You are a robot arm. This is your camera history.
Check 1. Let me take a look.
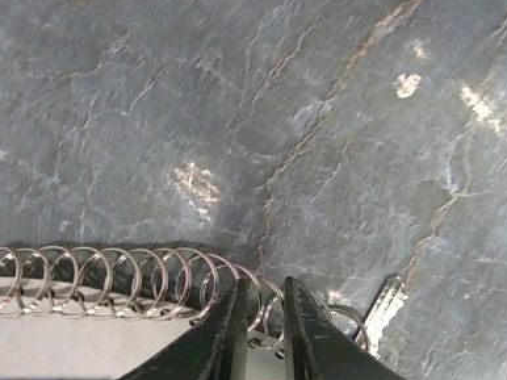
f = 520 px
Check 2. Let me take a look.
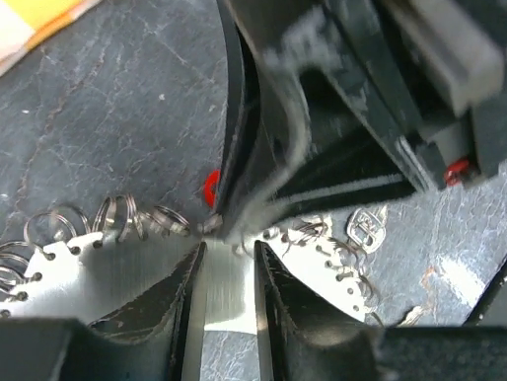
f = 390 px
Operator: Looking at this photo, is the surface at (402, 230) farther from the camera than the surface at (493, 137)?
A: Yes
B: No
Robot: A
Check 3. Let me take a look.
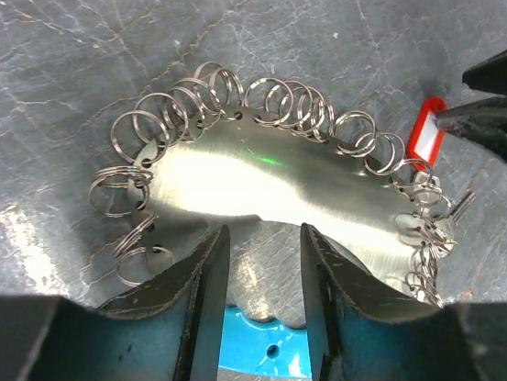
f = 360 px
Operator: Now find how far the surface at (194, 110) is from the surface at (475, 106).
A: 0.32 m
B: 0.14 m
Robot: B
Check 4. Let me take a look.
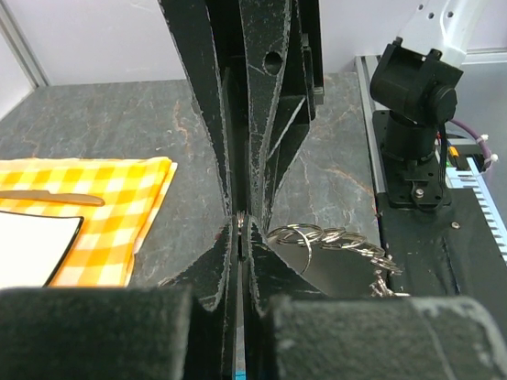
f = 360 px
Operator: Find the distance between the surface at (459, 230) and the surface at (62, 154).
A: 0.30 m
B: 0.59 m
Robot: B
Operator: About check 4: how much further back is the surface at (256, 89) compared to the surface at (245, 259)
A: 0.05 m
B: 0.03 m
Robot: A
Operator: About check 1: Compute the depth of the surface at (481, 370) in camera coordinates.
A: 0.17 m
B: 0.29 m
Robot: A
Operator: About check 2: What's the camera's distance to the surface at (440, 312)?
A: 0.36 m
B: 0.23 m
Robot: B
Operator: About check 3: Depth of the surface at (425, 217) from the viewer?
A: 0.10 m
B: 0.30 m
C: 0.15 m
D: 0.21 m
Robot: D
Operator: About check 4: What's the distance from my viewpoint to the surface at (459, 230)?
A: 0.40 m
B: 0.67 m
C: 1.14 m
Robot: A
